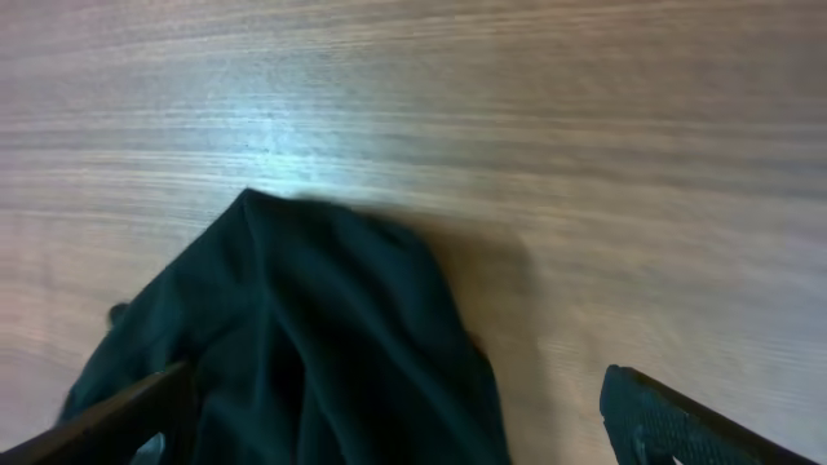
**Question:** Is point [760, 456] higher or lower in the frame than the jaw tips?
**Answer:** lower

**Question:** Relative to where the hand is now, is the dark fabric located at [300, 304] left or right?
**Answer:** left

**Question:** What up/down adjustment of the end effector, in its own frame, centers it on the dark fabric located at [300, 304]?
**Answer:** 36 mm down

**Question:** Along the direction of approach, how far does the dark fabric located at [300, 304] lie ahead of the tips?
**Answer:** 85 mm

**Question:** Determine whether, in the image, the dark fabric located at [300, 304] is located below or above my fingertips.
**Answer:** above

